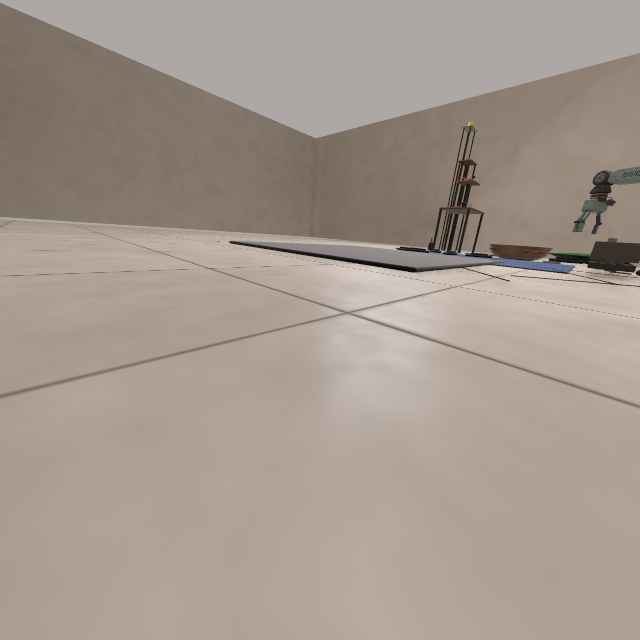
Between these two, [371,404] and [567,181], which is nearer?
[371,404]

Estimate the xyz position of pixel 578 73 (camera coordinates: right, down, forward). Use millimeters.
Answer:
(3548, -3383, 3616)

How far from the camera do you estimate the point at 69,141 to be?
3929 mm

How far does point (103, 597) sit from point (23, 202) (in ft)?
19.229

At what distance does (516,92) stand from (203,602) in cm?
621.4

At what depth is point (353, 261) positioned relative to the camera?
1.000 meters

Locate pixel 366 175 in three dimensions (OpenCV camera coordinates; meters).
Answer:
(1.081, -3.359, 6.126)

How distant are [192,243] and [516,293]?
4.668ft

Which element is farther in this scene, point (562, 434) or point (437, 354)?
point (437, 354)

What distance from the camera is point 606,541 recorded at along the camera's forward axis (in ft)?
0.306

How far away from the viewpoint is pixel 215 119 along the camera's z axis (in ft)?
17.085

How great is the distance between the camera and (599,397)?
0.616 feet

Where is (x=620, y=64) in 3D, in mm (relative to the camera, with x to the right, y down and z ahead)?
(3831, -3258, 3359)

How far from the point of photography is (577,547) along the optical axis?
0.091 metres

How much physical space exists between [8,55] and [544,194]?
7.613 m

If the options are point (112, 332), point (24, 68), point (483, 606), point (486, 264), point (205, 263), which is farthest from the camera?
point (24, 68)

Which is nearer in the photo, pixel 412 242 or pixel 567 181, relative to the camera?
pixel 567 181

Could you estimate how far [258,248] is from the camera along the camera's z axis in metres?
1.406

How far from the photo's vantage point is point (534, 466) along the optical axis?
0.123 metres

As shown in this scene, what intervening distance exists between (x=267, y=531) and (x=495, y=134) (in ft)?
19.828

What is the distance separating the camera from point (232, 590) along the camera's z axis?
7.3 cm

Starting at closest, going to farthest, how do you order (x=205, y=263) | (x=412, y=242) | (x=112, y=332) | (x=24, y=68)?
(x=112, y=332) → (x=205, y=263) → (x=24, y=68) → (x=412, y=242)

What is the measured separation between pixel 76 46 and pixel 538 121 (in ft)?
22.337
